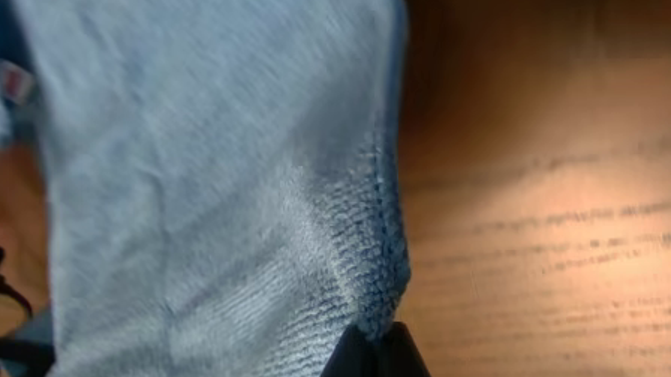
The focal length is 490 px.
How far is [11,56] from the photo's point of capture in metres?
0.293

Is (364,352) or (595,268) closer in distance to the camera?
(364,352)

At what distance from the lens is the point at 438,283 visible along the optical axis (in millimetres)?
181

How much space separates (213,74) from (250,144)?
3.3cm

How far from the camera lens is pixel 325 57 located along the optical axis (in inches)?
6.28

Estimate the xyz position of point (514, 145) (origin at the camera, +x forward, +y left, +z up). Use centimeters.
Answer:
(14.1, -5.3, 1.3)

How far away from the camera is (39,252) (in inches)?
16.83

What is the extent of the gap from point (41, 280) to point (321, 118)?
16.10 inches

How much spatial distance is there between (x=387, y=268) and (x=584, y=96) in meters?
0.074

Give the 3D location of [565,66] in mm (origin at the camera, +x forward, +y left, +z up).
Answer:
(124, -61, 32)

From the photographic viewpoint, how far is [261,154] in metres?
0.194

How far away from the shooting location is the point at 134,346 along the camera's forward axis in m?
0.229

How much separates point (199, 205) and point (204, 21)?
0.082 m

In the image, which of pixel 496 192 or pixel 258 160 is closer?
pixel 496 192

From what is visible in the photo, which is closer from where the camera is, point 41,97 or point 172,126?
point 172,126

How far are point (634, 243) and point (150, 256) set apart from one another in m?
0.212

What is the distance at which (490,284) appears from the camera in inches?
6.57

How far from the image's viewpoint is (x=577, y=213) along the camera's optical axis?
5.43 inches

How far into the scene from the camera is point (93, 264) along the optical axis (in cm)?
26.8

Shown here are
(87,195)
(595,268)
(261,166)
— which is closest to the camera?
(595,268)

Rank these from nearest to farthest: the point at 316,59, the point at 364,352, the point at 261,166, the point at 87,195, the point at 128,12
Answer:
the point at 364,352, the point at 316,59, the point at 261,166, the point at 128,12, the point at 87,195

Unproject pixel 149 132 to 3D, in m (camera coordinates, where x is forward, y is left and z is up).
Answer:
(0.241, 0.090, 0.027)

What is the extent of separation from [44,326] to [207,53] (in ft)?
0.591
